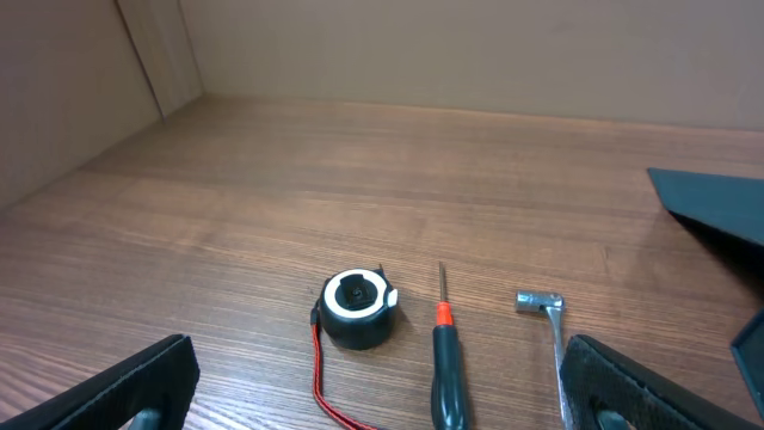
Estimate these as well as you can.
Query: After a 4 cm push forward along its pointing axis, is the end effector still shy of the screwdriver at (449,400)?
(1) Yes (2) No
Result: 1
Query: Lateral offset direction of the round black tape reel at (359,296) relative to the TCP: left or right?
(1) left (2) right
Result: 1
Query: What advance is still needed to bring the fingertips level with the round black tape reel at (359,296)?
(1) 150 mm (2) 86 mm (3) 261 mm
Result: 1
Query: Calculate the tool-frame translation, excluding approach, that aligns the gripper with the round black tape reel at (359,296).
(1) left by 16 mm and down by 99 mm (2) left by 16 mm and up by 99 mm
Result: 1
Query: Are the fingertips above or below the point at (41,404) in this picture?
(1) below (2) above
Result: 2
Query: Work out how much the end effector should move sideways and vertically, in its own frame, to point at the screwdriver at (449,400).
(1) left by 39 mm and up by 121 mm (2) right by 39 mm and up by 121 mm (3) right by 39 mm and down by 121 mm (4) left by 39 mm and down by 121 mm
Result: 3
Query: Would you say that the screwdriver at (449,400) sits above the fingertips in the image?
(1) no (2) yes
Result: 1
